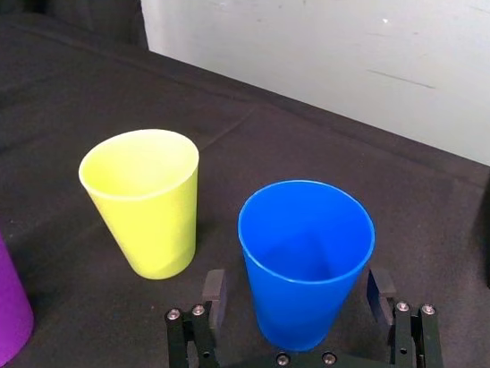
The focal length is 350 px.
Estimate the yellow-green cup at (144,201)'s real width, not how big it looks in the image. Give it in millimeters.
roughly 55 millimeters
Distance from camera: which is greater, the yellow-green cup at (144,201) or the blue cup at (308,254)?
the blue cup
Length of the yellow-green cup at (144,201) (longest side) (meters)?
roughly 0.092 meters
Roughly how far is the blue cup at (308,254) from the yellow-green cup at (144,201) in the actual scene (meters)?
roughly 0.099 meters
